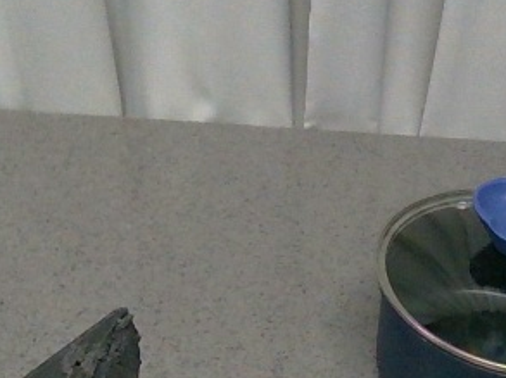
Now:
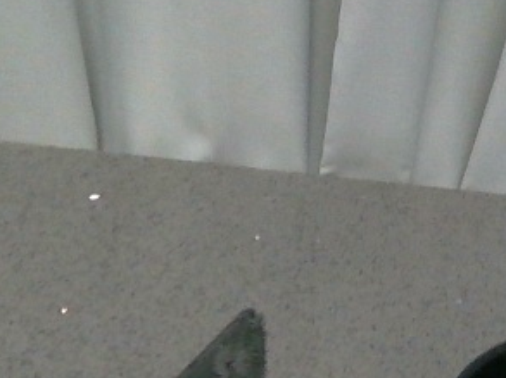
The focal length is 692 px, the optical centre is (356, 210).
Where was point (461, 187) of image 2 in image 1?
[420, 133]
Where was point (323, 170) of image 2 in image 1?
[307, 124]
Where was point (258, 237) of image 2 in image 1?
[254, 171]
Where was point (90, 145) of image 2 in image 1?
[117, 113]
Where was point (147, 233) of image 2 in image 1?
[166, 171]
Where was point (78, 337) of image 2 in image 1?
[117, 237]
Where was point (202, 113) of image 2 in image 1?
[207, 80]
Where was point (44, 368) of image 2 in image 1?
[93, 256]
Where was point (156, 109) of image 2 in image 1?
[169, 79]
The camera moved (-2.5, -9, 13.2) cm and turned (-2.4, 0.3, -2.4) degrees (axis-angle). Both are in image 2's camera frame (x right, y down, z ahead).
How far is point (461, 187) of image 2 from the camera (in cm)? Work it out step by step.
Same point in image 1: (420, 133)
Lens distortion: small
Corrected for the turn = (420, 133) rotated by (2.4, -0.3, 2.4) degrees = (420, 106)
Parallax in y = 106 - 187 = -81 px
Pixels from centre = 106 - 210 = -104 px
Depth = (focal length * move down - pixels from centre * move ahead) / parallax = (692 * (-9) - (-104) * 13.2) / (-81) = (-6228 - (-1372.8)) / (-81) = -4855.2 / (-81) = 59.9 cm
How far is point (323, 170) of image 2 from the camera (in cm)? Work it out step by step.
Same point in image 1: (307, 124)
Lens distortion: small
Corrected for the turn = (307, 124) rotated by (2.4, -0.3, 2.4) degrees = (307, 92)
Parallax in y = 92 - 170 = -78 px
Pixels from centre = 92 - 210 = -118 px
Depth = (focal length * move down - pixels from centre * move ahead) / parallax = (692 * (-9) - (-118) * 13.2) / (-78) = (-6228 - (-1557.6)) / (-78) = -4670.4 / (-78) = 59.9 cm
